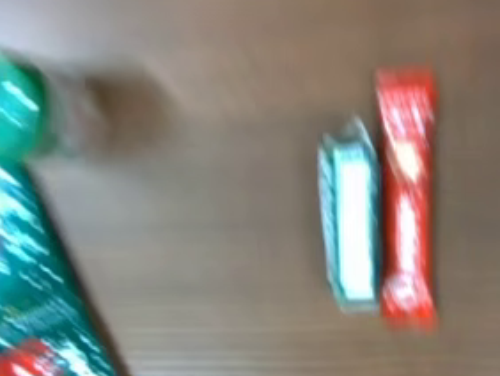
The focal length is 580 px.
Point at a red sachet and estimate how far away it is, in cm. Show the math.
Position in the image: (406, 87)
Edge pixels: (406, 70), (406, 323)
Apparent size = 323 - 70 = 253 px
Physical size ≈ 16.0 cm
Distance from the camera = focal length × physical size / apparent size = 580 × 16.0 / 253 = 36.7 cm
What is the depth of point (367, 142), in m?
0.343
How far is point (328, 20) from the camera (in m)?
0.363
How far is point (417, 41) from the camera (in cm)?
35.2
